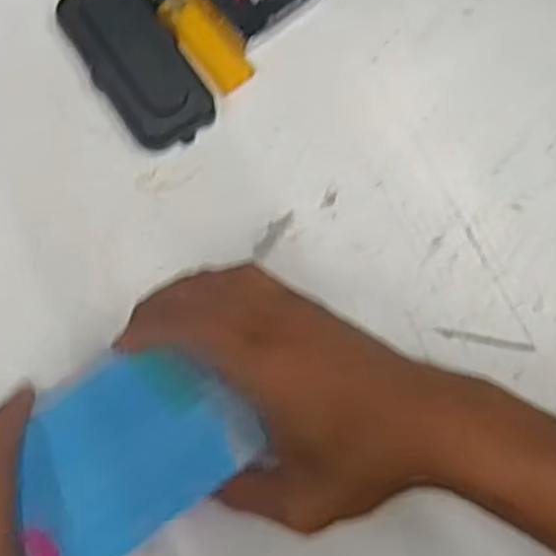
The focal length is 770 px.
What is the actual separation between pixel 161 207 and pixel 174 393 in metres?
0.112

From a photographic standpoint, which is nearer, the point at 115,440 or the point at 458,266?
the point at 115,440

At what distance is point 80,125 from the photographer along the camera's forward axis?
413 mm

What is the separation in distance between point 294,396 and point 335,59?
8.03 inches

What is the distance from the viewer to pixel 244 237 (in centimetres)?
42.4

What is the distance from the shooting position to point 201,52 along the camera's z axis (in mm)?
424

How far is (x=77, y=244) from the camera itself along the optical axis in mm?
408

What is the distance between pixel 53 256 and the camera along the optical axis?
0.406m

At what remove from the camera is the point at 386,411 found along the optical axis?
33.4cm

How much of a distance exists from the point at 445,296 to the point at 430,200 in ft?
0.171

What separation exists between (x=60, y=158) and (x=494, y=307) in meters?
0.249

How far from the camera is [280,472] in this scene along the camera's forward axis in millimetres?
347

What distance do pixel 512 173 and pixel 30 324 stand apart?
0.277 meters

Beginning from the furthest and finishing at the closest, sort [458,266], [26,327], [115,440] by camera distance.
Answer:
1. [458,266]
2. [26,327]
3. [115,440]

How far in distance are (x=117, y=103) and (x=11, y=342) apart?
0.142 m

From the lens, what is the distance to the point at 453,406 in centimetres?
35.2

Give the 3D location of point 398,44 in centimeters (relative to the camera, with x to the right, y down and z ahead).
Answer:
(6.9, -13.5, 44.6)

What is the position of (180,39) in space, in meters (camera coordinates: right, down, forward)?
(-0.055, -0.136, 0.423)

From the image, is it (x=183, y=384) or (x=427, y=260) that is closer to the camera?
(x=183, y=384)

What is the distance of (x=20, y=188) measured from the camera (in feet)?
1.332

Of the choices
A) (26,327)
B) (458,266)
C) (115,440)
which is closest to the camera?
(115,440)

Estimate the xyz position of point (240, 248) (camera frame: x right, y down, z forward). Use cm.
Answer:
(-2.1, -1.7, 42.2)
